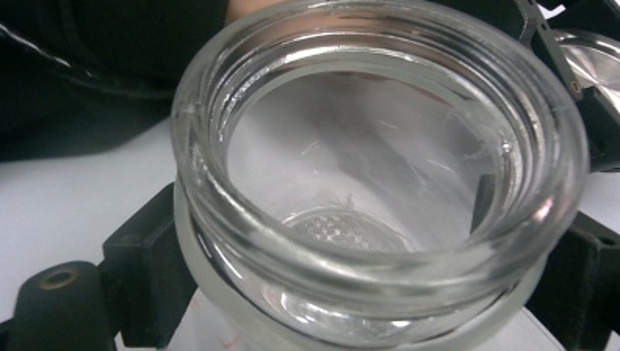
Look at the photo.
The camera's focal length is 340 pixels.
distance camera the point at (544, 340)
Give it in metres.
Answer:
About 0.131 metres from the camera.
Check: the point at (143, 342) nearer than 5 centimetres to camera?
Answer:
No
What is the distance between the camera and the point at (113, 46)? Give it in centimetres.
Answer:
Depth: 16.4 centimetres.
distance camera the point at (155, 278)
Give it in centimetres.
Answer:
Roughly 6.8 centimetres.
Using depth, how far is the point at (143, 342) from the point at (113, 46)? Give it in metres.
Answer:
Estimated: 0.147 metres.
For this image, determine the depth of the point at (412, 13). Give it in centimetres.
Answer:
Its depth is about 9.6 centimetres.
